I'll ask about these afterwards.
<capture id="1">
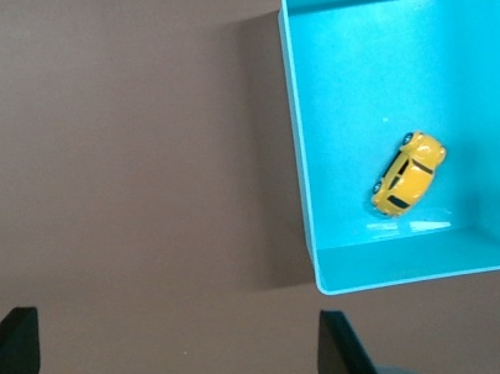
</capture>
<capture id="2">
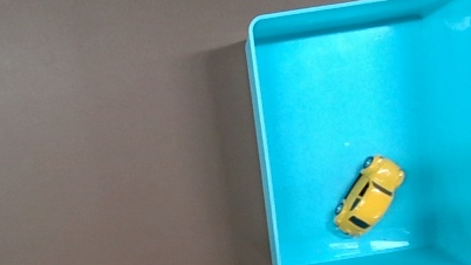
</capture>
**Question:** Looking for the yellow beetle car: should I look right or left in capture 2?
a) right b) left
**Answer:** a)

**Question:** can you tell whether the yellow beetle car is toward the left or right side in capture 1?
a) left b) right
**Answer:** b)

